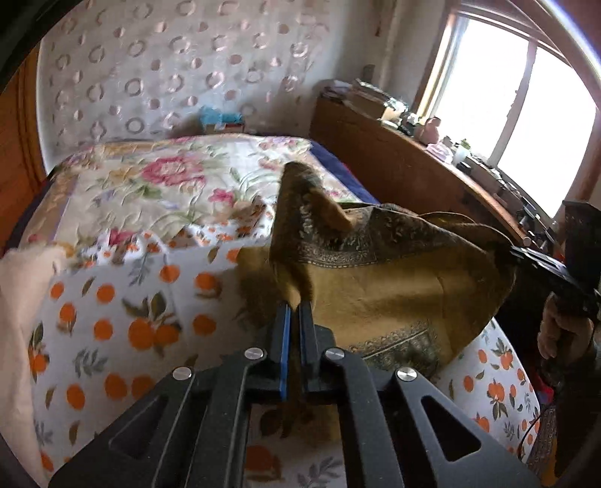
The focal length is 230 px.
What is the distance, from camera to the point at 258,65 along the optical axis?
4.354 ft

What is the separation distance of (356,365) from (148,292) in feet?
0.590

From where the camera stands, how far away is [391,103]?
1.262 meters

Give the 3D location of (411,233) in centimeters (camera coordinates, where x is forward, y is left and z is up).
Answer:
(17.9, -10.0, 1.7)

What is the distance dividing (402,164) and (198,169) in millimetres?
1177

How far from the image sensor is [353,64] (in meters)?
1.581

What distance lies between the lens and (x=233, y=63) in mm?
1247

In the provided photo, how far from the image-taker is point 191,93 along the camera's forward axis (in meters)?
1.291

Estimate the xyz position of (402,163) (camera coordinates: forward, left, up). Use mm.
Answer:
(1269, -690, 567)

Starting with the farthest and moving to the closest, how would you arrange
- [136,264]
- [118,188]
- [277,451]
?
[118,188]
[136,264]
[277,451]

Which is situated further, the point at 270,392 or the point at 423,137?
the point at 423,137

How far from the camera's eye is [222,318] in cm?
17.8

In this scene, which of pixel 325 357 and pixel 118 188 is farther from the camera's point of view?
pixel 118 188

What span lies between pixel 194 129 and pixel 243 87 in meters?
0.509

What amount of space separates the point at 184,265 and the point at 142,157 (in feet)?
3.031

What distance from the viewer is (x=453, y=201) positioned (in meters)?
1.034

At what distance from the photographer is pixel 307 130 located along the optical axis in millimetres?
1969

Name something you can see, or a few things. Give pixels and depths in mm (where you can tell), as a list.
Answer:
- floral quilt [157, 179]: 718 mm
- orange-print sheet [124, 326]: 144 mm
- mustard-brown patterned cloth [395, 285]
- pale cloth [18, 285]
- wooden sideboard [405, 166]: 1259 mm
